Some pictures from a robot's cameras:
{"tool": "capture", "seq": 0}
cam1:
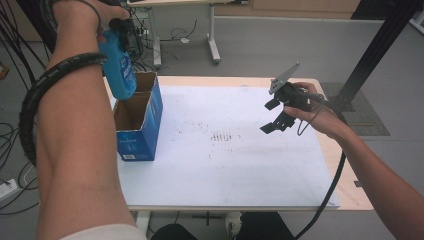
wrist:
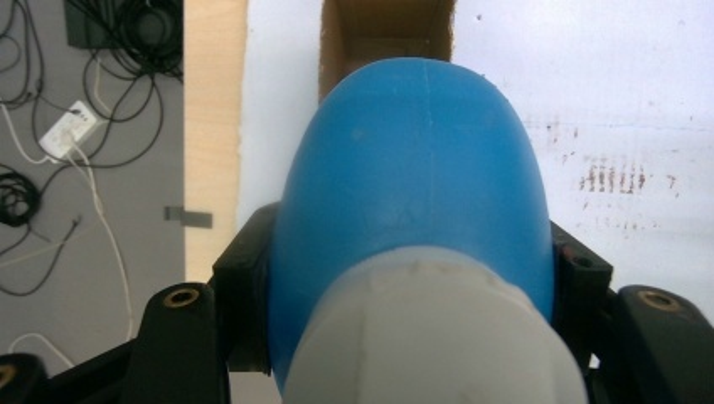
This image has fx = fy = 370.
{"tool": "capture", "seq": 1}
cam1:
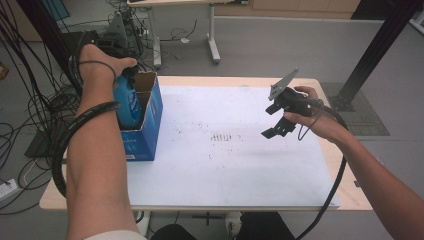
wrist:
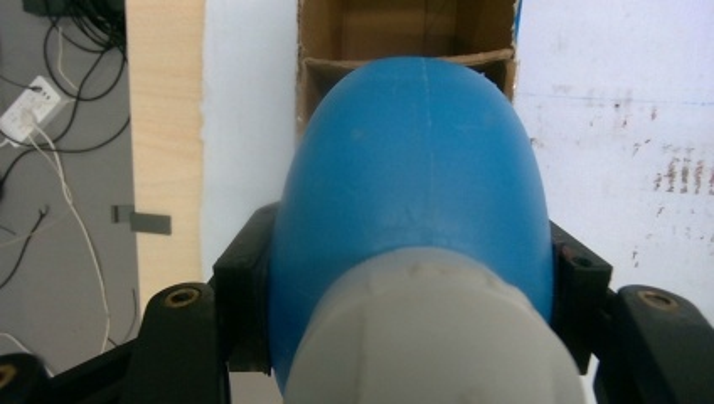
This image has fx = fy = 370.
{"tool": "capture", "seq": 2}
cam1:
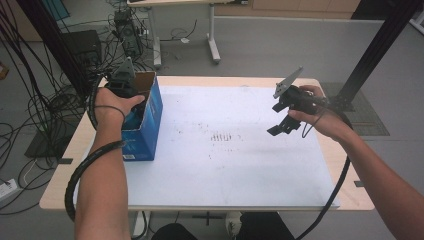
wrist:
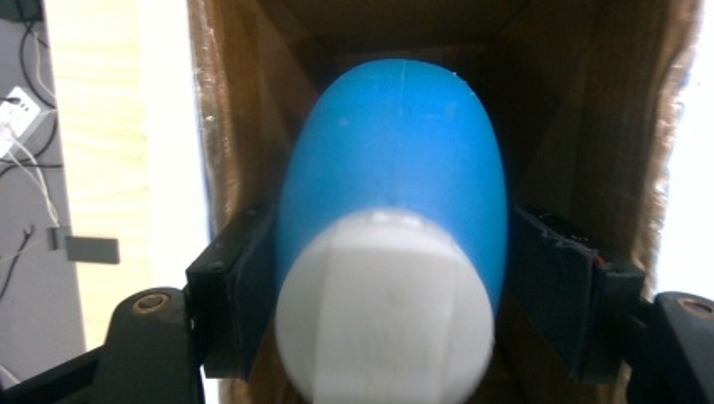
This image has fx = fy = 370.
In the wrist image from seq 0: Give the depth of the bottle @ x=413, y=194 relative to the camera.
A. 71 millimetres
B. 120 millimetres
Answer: A
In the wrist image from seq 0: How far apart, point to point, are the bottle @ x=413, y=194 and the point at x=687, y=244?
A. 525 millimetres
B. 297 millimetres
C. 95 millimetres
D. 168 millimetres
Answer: A
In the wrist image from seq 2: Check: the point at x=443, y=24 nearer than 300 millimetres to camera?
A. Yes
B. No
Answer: A
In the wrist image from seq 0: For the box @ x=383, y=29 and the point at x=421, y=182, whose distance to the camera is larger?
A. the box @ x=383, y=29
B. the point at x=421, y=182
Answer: A
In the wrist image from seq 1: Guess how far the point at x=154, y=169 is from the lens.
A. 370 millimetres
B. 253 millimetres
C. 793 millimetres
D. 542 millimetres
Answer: A
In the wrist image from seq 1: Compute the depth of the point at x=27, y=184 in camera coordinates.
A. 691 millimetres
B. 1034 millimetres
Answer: B
